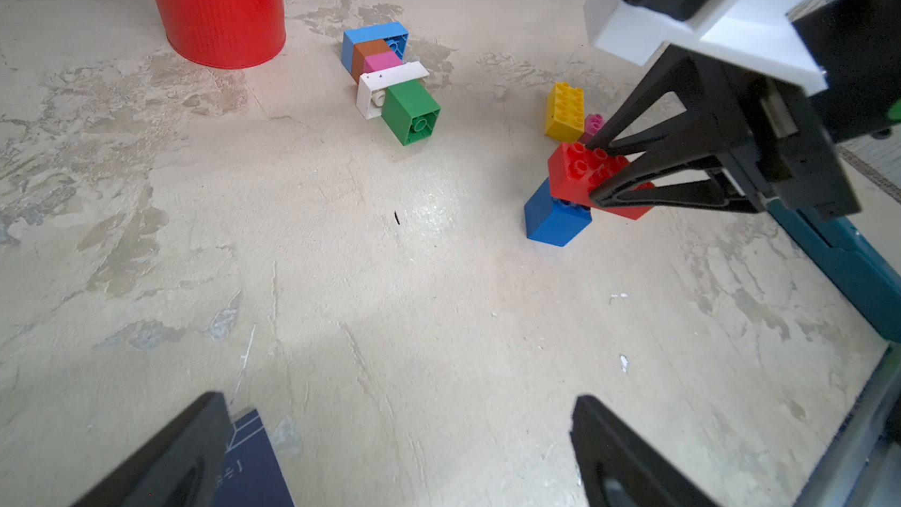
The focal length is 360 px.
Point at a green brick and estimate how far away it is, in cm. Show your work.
Position in the image: (411, 110)
Edges: (391, 86), (428, 135)
Apparent size = √((428 - 391)² + (135 - 86)²) = 61 px
Physical size ≈ 5.2 cm
Distance = focal length × physical size / apparent size = 360 × 5.2 / 61 = 30.7 cm
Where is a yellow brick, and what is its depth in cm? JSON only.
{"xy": [564, 117], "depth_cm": 36.0}
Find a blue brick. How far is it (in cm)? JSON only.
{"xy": [557, 219], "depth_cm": 26.7}
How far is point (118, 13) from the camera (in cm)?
33.4
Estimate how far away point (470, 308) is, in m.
0.25
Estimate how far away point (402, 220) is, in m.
0.27
